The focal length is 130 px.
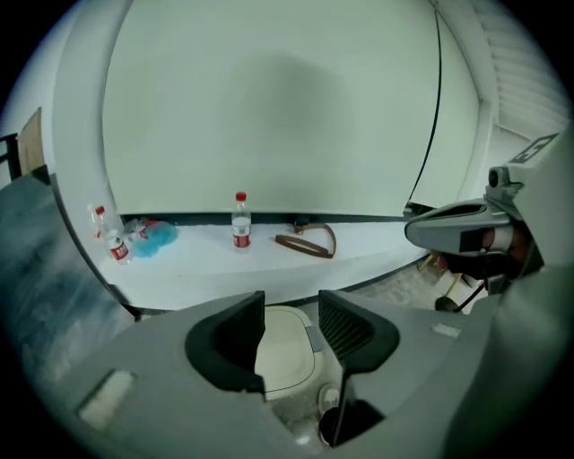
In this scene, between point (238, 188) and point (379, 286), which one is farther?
point (379, 286)

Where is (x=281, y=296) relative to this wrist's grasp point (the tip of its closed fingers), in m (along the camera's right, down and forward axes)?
(-0.040, 0.258, 0.461)

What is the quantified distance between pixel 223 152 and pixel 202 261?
38.2cm

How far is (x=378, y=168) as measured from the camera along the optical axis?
57.8 cm

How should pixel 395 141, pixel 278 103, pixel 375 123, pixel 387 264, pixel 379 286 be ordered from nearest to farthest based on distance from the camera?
pixel 278 103 → pixel 375 123 → pixel 395 141 → pixel 387 264 → pixel 379 286

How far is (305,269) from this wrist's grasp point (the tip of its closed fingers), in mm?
418

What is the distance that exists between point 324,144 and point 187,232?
2.239 feet

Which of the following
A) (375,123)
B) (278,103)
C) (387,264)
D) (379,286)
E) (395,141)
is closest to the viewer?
(278,103)

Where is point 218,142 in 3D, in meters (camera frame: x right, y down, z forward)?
(-0.226, -0.278, 0.368)

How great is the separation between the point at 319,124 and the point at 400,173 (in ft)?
1.929

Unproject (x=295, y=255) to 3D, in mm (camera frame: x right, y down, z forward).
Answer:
(30, 112, 537)

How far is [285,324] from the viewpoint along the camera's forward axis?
309mm

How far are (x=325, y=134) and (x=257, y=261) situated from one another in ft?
1.761

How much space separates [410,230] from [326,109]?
506 millimetres

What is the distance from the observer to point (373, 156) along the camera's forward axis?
0.534 metres

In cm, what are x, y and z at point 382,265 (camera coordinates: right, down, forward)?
(60.3, 24.6, 74.8)

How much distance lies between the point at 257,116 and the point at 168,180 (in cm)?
38.2

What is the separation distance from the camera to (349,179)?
57.0cm

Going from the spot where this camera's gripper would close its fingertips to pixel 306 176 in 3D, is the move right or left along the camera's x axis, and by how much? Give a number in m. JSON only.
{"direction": "right", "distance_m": 0.064}

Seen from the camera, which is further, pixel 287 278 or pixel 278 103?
pixel 287 278

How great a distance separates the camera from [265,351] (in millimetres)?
252

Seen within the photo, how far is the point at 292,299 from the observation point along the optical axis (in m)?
0.624

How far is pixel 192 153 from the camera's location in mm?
361

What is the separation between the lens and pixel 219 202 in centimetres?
47.8

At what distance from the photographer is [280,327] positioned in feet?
0.991

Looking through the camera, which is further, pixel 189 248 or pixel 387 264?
pixel 387 264

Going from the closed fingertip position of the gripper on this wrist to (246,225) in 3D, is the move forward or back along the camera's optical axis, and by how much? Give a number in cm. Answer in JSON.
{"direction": "forward", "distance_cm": 32.2}
